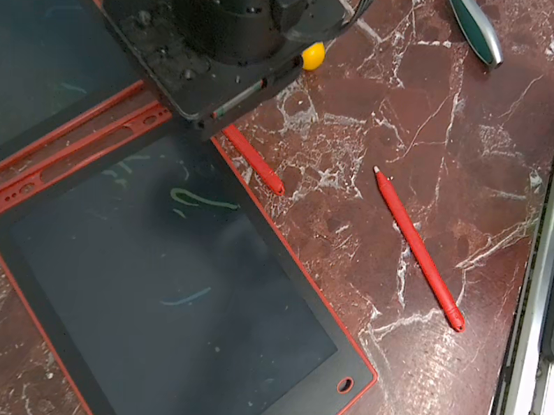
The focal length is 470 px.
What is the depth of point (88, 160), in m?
0.297
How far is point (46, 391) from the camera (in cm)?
26.1
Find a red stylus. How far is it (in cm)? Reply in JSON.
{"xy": [382, 180], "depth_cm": 32.7}
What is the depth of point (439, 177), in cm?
33.9
